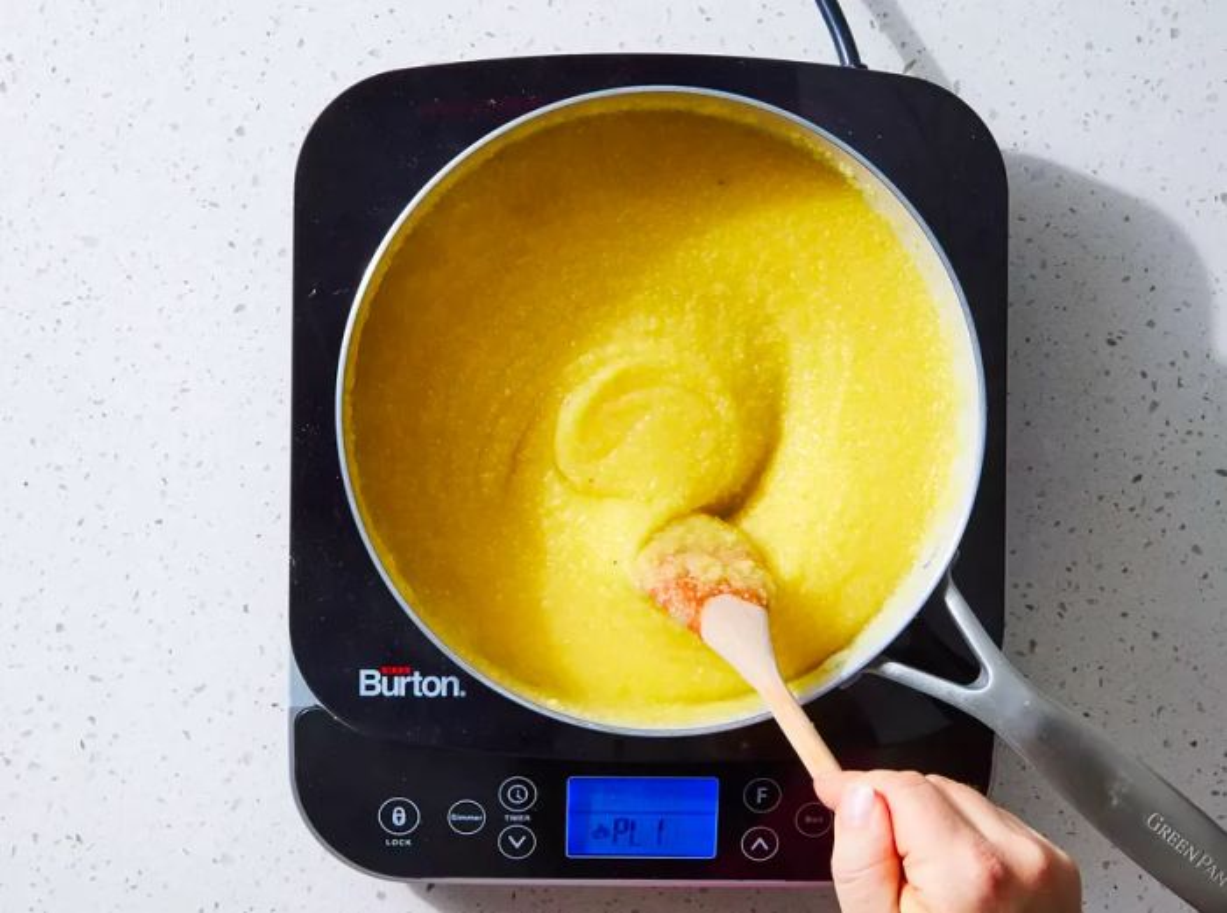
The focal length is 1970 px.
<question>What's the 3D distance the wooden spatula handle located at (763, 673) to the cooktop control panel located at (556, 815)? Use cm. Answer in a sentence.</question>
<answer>The straight-line distance between the wooden spatula handle located at (763, 673) and the cooktop control panel located at (556, 815) is 13.5 cm.</answer>
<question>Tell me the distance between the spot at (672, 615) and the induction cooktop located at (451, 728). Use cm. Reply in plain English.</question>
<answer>Straight-line distance, the spot at (672, 615) to the induction cooktop located at (451, 728): 10.6 cm.</answer>
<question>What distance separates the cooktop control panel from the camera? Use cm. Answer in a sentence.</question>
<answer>The camera sees the cooktop control panel at a depth of 84.4 cm.</answer>
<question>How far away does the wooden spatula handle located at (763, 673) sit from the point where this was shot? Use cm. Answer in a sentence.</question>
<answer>The depth of the wooden spatula handle located at (763, 673) is 76.3 cm.</answer>
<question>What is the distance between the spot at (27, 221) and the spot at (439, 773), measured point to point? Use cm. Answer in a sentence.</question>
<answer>As the crow flies, the spot at (27, 221) to the spot at (439, 773) is 31.0 cm.</answer>
